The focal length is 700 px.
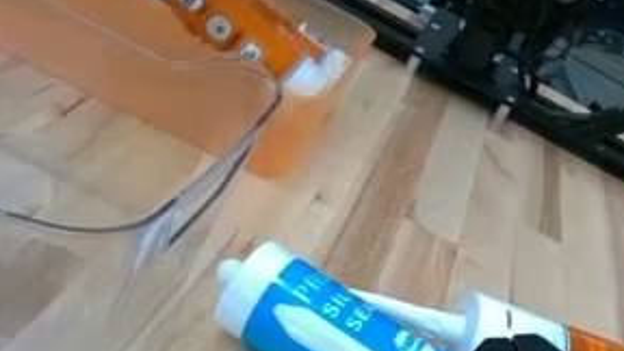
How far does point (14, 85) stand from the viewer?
46.5 centimetres

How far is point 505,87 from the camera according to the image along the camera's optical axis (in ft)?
2.474

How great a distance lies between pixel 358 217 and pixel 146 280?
16.4cm

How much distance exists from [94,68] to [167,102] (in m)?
0.049

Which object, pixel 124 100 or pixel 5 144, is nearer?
pixel 5 144

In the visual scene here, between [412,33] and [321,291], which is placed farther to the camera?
[412,33]

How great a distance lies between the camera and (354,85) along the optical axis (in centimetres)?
66.9

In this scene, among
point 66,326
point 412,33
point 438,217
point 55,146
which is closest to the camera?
point 66,326

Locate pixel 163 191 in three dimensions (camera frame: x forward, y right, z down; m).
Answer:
(0.434, -0.083, 0.011)

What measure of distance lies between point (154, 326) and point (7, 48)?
234 millimetres

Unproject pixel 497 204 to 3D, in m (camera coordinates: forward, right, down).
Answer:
(0.580, 0.157, 0.024)

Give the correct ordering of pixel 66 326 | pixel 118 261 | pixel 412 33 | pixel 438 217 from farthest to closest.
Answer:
1. pixel 412 33
2. pixel 438 217
3. pixel 118 261
4. pixel 66 326

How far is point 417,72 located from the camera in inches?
30.06

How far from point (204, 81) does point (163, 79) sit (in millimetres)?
27

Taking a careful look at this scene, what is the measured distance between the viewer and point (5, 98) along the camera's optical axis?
0.451 m

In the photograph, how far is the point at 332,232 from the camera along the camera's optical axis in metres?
0.460

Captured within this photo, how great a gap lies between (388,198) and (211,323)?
0.203 metres

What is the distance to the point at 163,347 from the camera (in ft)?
1.109

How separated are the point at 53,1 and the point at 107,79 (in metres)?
0.052

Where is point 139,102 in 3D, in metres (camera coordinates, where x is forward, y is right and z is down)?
(0.481, -0.105, -0.044)

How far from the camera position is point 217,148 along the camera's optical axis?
0.479 metres

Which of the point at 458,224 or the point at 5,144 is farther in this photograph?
the point at 458,224

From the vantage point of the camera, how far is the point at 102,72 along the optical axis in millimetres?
479
